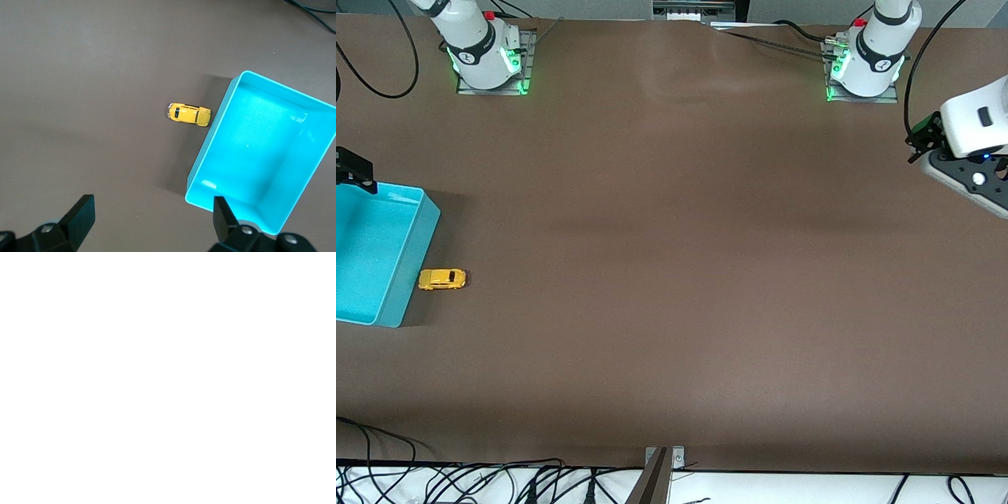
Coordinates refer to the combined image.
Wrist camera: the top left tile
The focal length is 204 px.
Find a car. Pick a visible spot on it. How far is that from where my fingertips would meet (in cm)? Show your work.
Where the fingertips would meet: pixel (155, 201), depth ≈ 16.4 cm
Car: pixel (189, 114), depth ≈ 50.5 cm
Forward = object depth - fingertip depth = 50.5 - 16.4 = 34.1 cm
Right of the fingertips ≈ 6.2 cm
Down from the fingertips ≈ -9.1 cm
Straight-line distance = sqrt(forward^2 + right^2 + down^2) = sqrt(34.1^2 + 6.2^2 + (-9.1)^2) = 35.8 cm
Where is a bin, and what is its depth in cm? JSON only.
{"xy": [262, 157], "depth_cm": 55.0}
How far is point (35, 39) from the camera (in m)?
0.52
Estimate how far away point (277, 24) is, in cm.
49.1
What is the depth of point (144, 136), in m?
0.55
